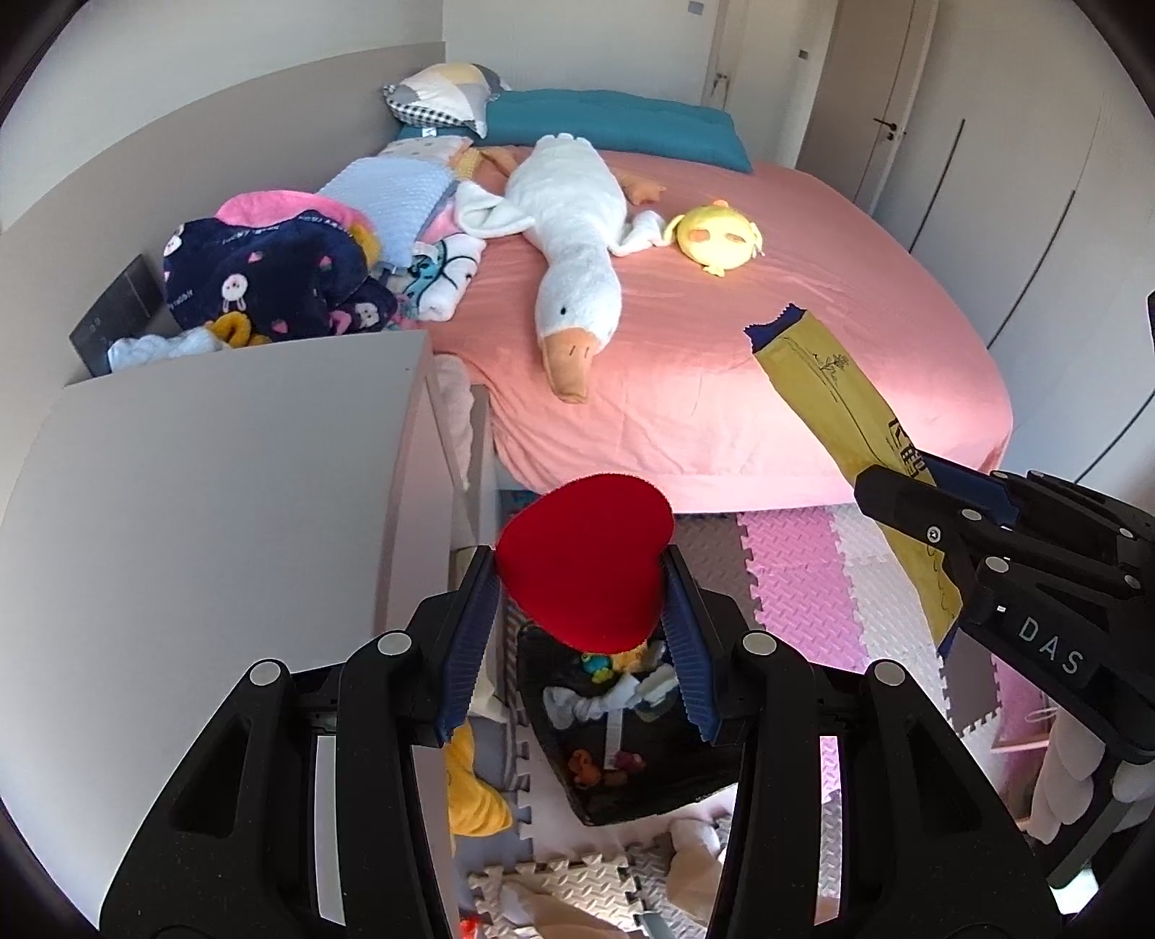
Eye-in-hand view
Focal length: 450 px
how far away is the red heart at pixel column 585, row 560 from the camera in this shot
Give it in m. ~0.104 m
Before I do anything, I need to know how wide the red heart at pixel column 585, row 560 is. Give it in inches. ~1.6 in
